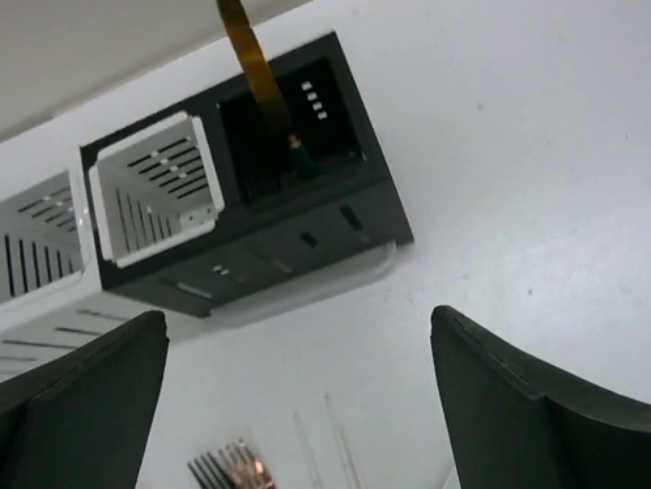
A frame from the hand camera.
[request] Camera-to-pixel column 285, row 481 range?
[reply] about 37.8 cm
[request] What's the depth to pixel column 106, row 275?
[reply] about 31.2 cm
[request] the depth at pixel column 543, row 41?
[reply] about 41.9 cm
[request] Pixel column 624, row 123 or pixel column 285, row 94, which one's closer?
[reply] pixel column 285, row 94
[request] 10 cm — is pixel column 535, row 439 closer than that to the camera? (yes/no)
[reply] yes
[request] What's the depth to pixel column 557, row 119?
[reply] about 39.8 cm
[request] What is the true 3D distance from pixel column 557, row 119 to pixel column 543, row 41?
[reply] about 7.1 cm
